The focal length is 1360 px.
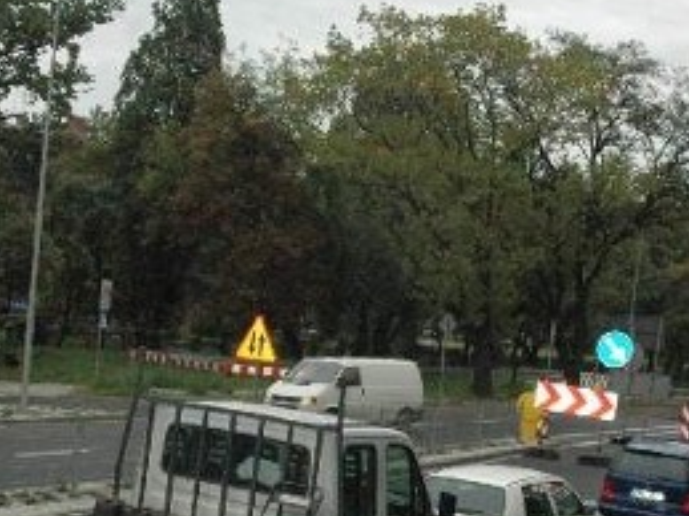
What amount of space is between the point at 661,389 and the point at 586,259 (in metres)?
6.98

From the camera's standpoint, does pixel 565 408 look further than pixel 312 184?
No

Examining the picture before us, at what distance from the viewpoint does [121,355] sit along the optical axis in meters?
59.6

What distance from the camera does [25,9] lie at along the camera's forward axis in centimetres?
4508

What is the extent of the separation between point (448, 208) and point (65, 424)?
27.4 m

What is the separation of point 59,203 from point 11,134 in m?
13.3

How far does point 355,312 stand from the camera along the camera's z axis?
217 feet

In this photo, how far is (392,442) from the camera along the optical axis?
10.6 meters

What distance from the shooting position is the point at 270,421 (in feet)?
32.6

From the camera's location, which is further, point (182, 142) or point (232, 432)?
point (182, 142)

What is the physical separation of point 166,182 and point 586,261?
19.0 m

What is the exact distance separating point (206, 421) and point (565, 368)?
57.1 m

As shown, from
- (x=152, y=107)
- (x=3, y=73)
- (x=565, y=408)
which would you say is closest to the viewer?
(x=565, y=408)

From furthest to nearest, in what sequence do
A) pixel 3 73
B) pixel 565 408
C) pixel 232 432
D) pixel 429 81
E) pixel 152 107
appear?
1. pixel 152 107
2. pixel 429 81
3. pixel 3 73
4. pixel 565 408
5. pixel 232 432

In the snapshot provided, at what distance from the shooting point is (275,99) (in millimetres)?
59700

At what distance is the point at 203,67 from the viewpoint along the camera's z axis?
2695 inches

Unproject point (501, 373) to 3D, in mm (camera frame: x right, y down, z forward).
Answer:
(9084, 6758, 79754)

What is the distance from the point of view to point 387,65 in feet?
184

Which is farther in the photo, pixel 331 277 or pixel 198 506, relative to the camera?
pixel 331 277

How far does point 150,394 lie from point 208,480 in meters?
0.90

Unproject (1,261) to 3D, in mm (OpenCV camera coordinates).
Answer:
(-11094, 104, 43302)

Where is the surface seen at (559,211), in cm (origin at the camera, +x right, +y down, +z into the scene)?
(885, -188, 5738)

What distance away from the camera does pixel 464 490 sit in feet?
49.2
